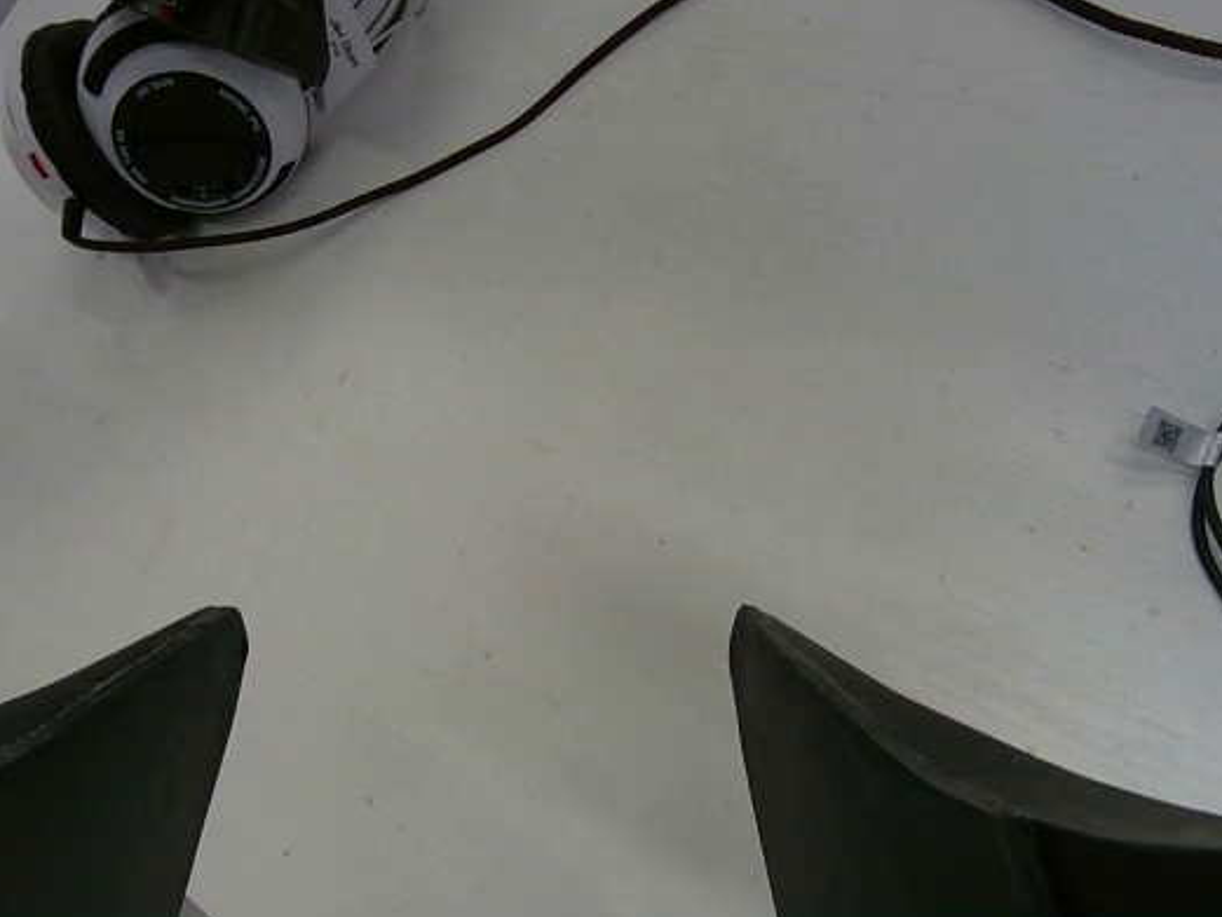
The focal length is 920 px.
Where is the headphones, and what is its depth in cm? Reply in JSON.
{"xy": [144, 130], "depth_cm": 38.9}
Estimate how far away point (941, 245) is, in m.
0.30
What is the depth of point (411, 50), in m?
0.45
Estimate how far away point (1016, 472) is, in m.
0.27
